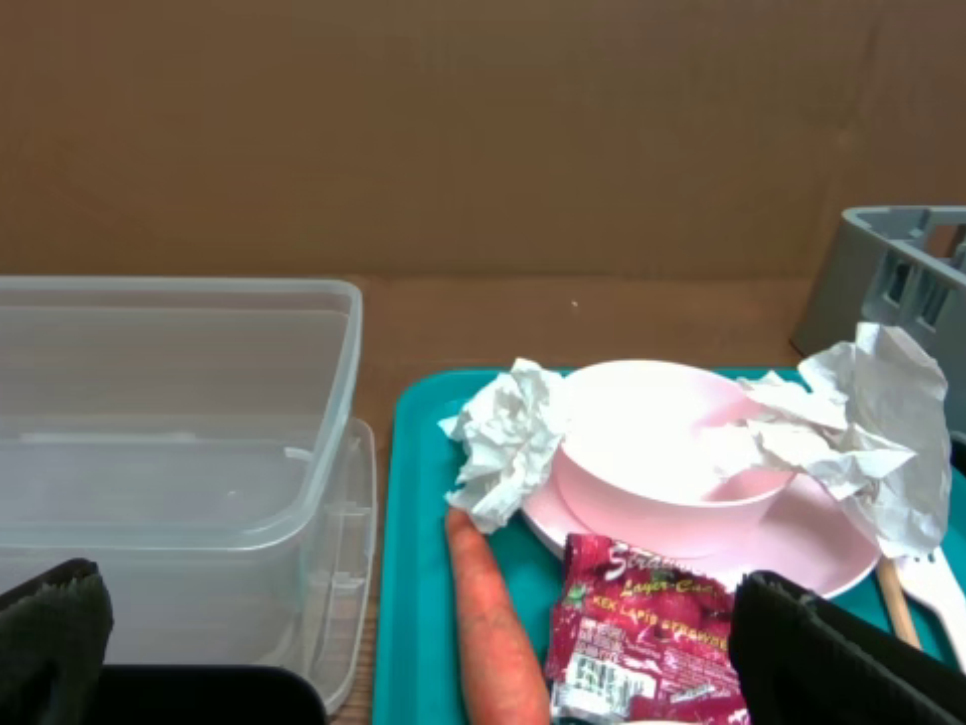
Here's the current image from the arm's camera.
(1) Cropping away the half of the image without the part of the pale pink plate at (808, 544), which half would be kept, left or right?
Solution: Right
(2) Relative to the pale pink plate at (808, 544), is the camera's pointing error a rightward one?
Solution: No
